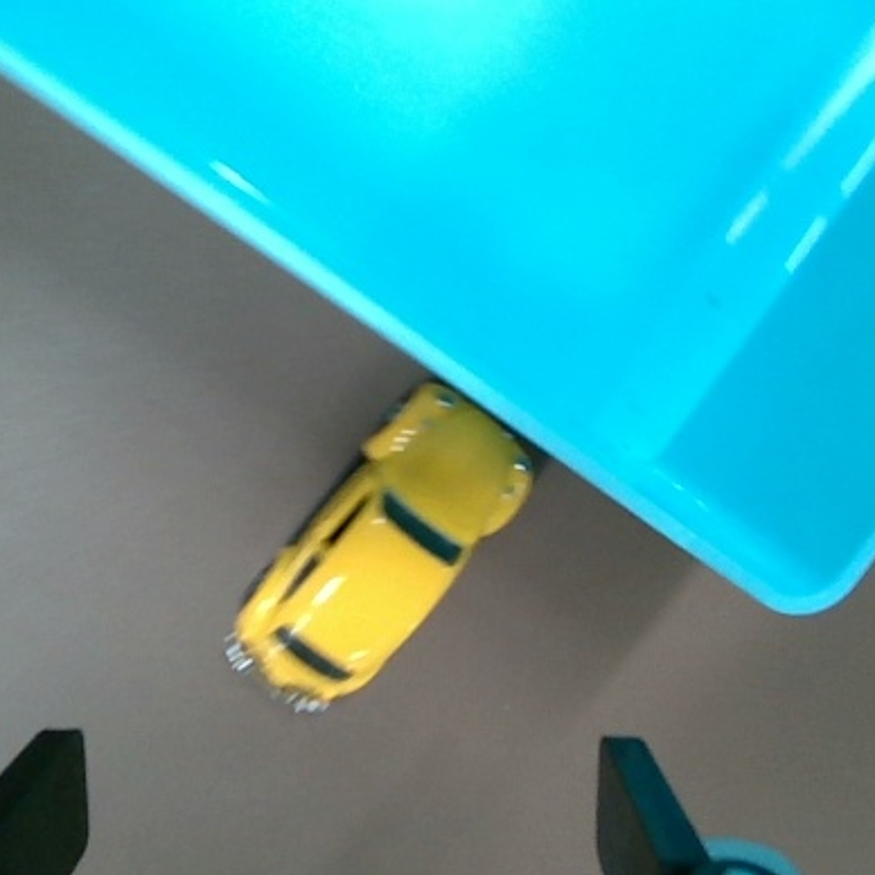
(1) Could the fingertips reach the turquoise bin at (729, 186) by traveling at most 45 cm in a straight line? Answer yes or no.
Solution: yes
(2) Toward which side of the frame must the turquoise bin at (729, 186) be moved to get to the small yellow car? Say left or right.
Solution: left
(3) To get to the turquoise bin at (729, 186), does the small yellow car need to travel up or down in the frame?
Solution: up
